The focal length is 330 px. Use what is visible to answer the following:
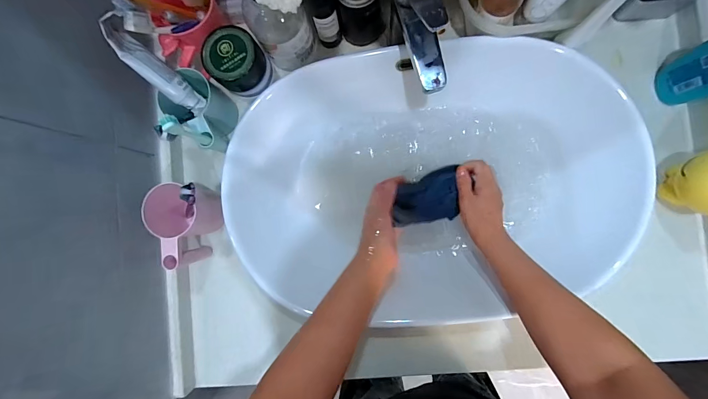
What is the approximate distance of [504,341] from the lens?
48.6 cm

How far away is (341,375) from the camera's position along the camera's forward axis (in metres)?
0.358

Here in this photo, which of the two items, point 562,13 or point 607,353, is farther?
point 562,13

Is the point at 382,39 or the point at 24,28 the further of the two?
the point at 382,39

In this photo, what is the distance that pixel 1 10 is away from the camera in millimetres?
310

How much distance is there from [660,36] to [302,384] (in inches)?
26.32

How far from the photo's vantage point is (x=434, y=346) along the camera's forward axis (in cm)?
50.8

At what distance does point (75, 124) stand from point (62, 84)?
44 millimetres

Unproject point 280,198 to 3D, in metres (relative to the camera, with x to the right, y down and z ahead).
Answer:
(-0.119, -0.001, 0.529)

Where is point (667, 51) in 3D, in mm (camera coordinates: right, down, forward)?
(470, -221, 492)

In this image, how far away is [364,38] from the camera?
1.708ft

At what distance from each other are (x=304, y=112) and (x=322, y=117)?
0.031m

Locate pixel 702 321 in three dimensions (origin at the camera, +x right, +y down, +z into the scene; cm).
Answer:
(50.3, 17.6, 47.3)

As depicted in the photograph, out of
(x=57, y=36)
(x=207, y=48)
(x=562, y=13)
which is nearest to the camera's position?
(x=57, y=36)

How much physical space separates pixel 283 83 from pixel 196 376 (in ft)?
1.568

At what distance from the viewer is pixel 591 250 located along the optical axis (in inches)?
18.63

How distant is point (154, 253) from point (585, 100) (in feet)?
2.135

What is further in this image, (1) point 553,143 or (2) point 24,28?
(1) point 553,143

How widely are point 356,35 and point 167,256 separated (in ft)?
1.387

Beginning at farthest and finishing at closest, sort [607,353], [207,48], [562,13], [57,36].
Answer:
1. [562,13]
2. [207,48]
3. [57,36]
4. [607,353]

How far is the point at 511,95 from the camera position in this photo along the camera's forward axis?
513 millimetres

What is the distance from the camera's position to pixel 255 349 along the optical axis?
51.9 centimetres

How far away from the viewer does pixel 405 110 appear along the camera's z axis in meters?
0.538
